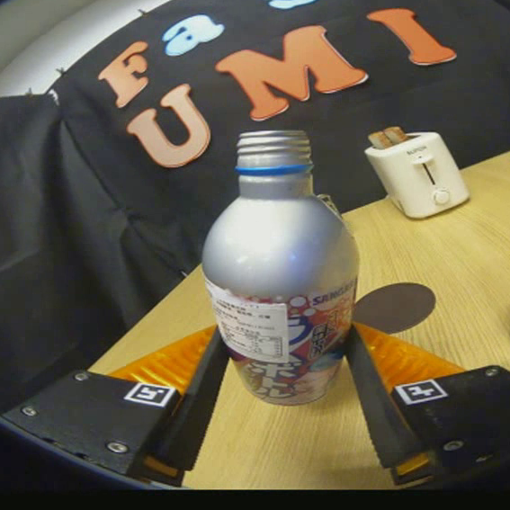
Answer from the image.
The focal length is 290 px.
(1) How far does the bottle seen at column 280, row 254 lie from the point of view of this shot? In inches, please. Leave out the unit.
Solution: 4
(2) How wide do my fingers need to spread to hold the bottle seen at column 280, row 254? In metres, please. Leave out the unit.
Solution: 0.06
